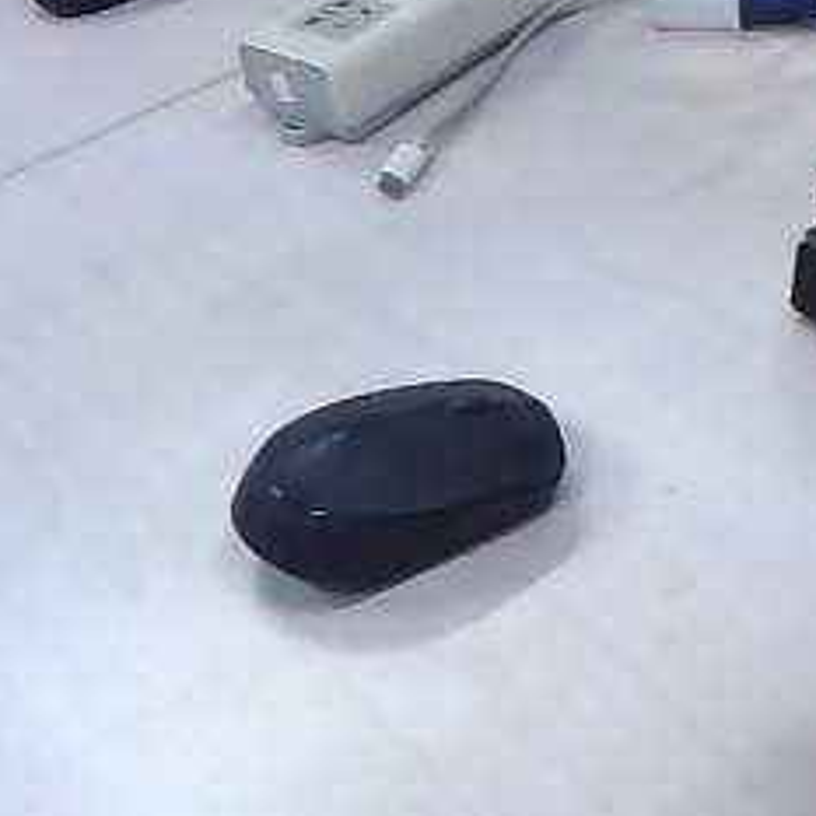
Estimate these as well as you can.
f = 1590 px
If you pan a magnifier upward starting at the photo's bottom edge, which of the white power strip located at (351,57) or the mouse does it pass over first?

the mouse

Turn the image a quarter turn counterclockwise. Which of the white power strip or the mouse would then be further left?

the white power strip

